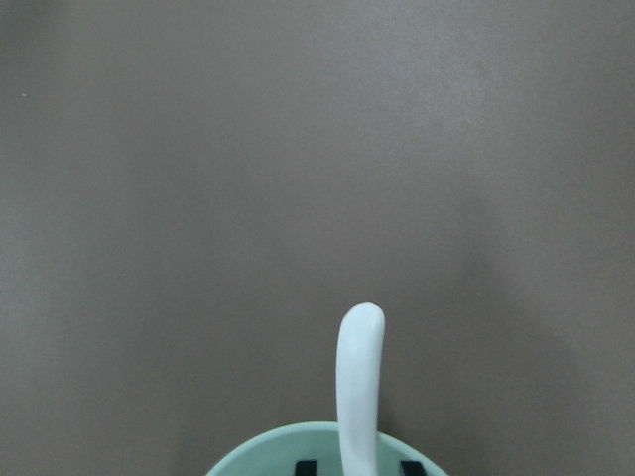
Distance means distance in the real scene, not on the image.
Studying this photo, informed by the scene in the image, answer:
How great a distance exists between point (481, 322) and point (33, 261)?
0.900ft

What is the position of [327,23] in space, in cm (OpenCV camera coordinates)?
(0.5, -12.8, 27.5)

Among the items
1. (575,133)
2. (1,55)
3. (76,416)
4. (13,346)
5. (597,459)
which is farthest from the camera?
(1,55)

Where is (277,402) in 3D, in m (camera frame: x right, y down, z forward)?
(-0.022, 0.086, 0.239)

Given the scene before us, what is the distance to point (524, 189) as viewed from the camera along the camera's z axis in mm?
228

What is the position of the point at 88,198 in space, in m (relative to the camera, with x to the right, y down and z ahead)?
(-0.147, -0.024, 0.294)

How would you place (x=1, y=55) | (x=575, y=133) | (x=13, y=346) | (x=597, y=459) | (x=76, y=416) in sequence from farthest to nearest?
1. (x=1, y=55)
2. (x=13, y=346)
3. (x=76, y=416)
4. (x=575, y=133)
5. (x=597, y=459)

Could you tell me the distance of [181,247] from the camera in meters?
0.271

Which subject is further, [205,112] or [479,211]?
[205,112]

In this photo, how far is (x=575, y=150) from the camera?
22.6 centimetres

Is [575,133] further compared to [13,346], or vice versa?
[13,346]

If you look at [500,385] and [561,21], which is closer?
[500,385]

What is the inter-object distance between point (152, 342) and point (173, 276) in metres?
0.039

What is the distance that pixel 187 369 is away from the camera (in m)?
0.255

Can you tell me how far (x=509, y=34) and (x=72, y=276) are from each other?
291 millimetres

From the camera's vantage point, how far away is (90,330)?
0.903 feet

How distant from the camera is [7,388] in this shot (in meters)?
0.282

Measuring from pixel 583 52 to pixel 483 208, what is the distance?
0.315ft

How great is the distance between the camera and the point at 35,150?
1.026 ft

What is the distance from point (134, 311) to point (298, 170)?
127mm

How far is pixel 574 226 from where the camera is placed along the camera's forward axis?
21.9 centimetres

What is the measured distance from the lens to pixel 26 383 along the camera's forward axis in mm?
280

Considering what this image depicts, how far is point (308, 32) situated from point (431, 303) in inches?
6.93
